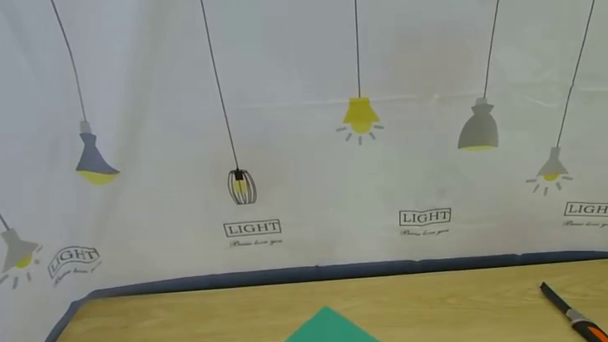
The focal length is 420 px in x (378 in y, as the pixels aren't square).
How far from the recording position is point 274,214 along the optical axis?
70.7cm

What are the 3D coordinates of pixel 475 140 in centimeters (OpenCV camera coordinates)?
(27.0, -5.3, 62.4)

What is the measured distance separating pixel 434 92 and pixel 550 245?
1.305ft

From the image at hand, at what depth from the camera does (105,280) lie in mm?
748

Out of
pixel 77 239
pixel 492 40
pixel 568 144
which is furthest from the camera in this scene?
pixel 77 239

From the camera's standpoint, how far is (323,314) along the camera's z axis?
675 millimetres

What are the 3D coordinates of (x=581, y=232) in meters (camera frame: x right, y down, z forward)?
(0.493, 0.122, 0.679)

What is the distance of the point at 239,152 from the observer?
2.123 ft

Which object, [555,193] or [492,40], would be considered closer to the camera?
[492,40]

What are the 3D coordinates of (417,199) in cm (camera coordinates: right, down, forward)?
(19.1, 5.4, 67.9)

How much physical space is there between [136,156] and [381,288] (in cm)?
45.1

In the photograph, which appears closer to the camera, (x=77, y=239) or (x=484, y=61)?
(x=484, y=61)

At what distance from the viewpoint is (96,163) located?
644 millimetres

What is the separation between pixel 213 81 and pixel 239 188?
19.0 cm

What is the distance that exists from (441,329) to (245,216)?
36.7cm

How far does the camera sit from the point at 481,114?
59.8cm

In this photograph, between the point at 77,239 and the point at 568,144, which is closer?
the point at 568,144

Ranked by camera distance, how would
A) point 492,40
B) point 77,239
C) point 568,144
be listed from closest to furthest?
point 492,40 → point 568,144 → point 77,239

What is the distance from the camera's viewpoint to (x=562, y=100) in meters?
0.568

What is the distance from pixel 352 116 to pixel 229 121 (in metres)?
0.176

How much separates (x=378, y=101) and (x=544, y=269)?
1.534 ft

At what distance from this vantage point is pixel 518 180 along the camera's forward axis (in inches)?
25.48

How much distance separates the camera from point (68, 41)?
0.573 meters
